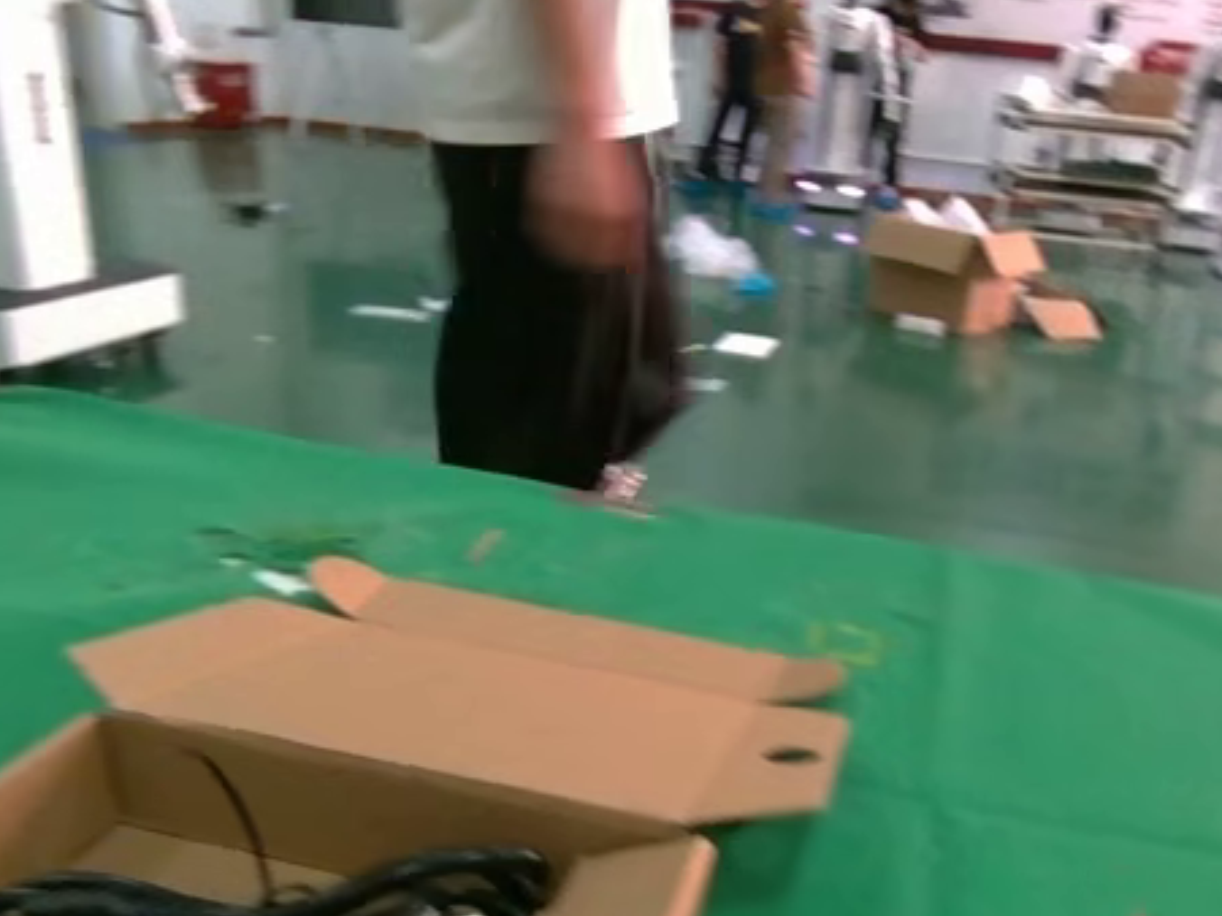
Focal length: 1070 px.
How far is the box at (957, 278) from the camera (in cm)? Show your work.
Physical span ≈ 55.9 cm
Opposite edges: (872, 267), (1017, 287)
Span in the image = √((1017 − 872)² + (287 − 267)²) = 146 px
Distance from the camera = focal length × physical span / span in the image = 1070 × 55.9 / 146 = 409.7 cm
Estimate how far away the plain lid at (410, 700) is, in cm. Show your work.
Physical span ≈ 31.8 cm
Opposite edges: (110, 639), (832, 786)
Span in the image = √((832 − 110)² + (786 − 639)²) = 737 px
Distance from the camera = focal length × physical span / span in the image = 1070 × 31.8 / 737 = 46.2 cm
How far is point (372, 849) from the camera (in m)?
0.402
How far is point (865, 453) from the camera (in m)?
2.956
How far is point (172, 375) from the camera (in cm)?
294.1
